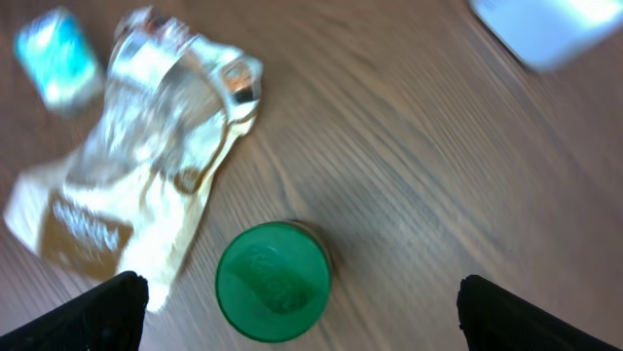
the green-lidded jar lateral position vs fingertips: left: 20 millimeters
